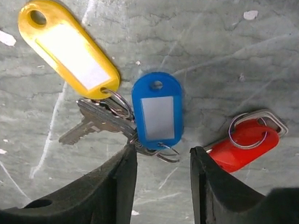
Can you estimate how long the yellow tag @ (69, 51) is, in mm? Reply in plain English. From one end to the other, the yellow tag @ (69, 51) is roughly 47 mm.
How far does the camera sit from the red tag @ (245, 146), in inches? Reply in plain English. The depth of the red tag @ (245, 146) is 5.5 in.
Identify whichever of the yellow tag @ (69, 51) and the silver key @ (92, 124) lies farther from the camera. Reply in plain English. Of the yellow tag @ (69, 51) and the silver key @ (92, 124), the one with the larger depth is the silver key.
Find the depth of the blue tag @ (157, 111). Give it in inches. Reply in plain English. The blue tag @ (157, 111) sits 5.3 in from the camera.
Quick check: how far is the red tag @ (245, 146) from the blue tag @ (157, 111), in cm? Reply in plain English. Taking depth into account, the red tag @ (245, 146) and the blue tag @ (157, 111) are 4.6 cm apart.
